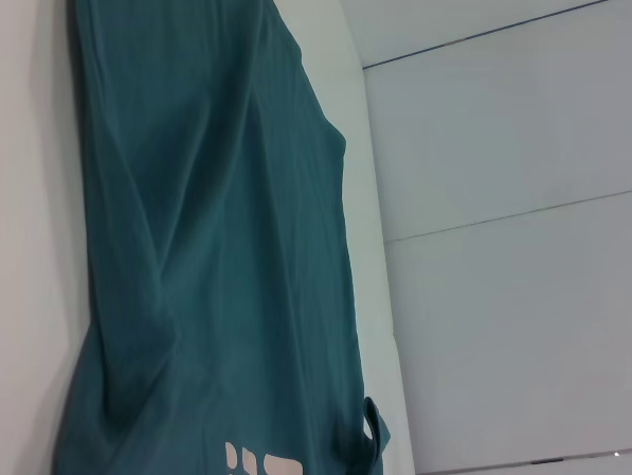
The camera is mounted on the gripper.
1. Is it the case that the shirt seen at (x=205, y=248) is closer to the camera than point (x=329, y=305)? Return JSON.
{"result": true}
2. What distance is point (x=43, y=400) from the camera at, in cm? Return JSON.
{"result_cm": 21.4}
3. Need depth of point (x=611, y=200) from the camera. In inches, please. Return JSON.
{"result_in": 40.2}
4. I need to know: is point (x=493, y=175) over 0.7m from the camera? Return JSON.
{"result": true}
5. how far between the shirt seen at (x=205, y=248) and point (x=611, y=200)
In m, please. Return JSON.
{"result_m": 0.854}
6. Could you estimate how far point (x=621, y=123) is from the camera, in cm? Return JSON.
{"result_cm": 107.0}
